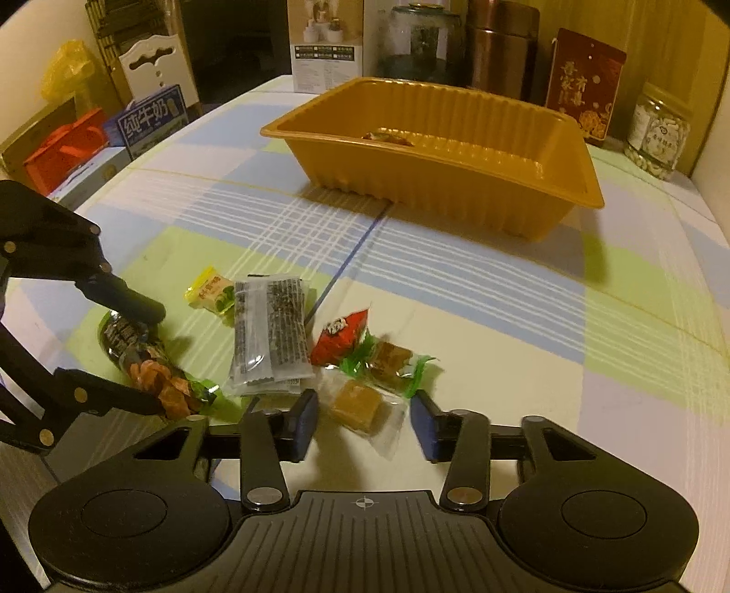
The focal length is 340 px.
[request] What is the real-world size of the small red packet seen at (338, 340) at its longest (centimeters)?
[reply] 3.1
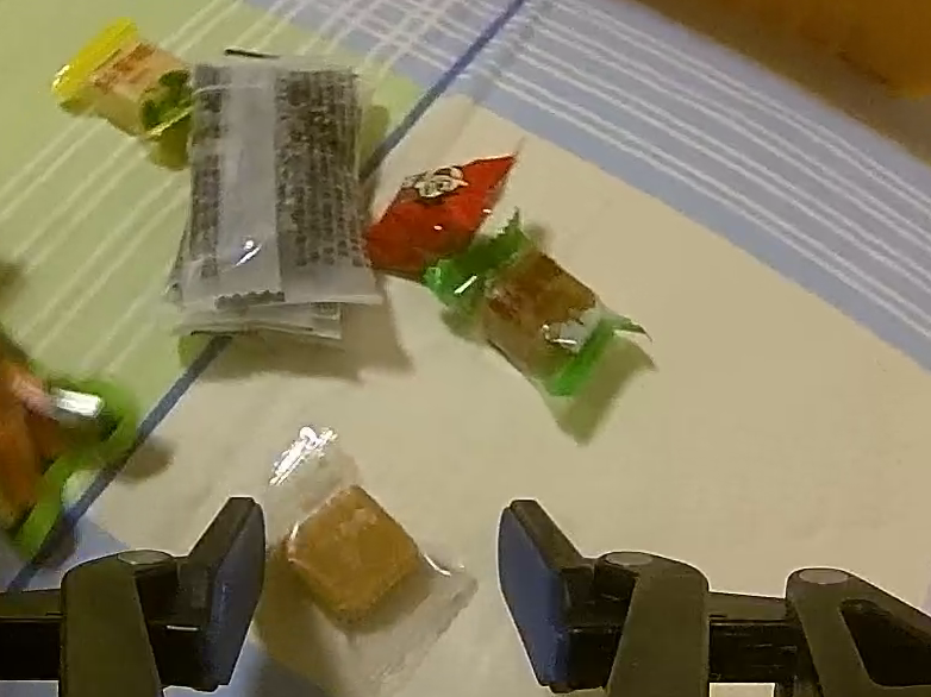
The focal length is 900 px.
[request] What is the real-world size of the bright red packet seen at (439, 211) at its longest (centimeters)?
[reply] 3.1
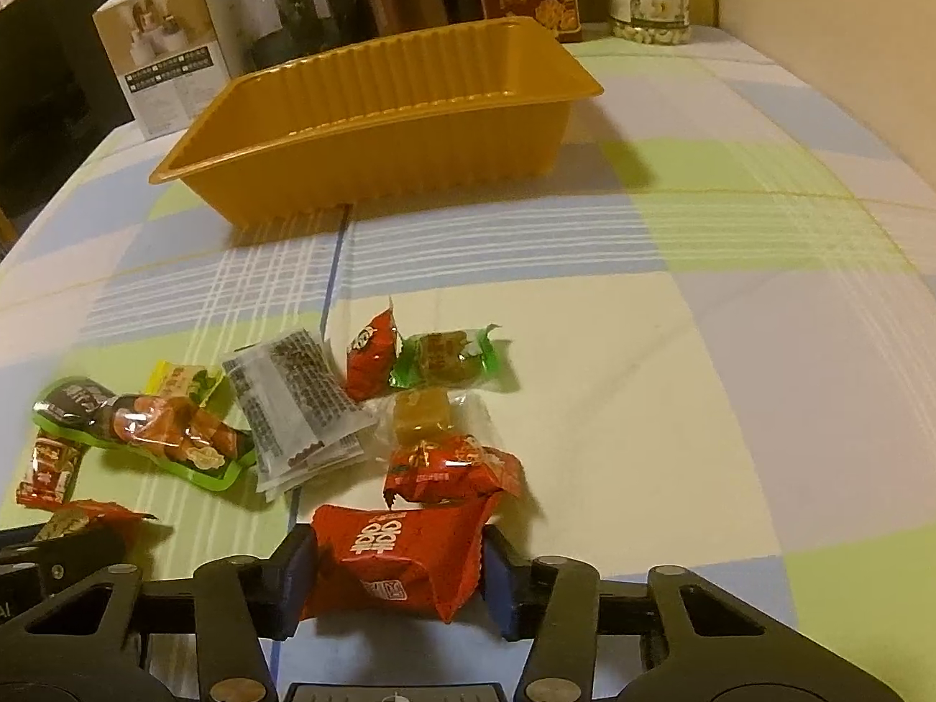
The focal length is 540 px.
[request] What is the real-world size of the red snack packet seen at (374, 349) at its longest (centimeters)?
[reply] 3.1
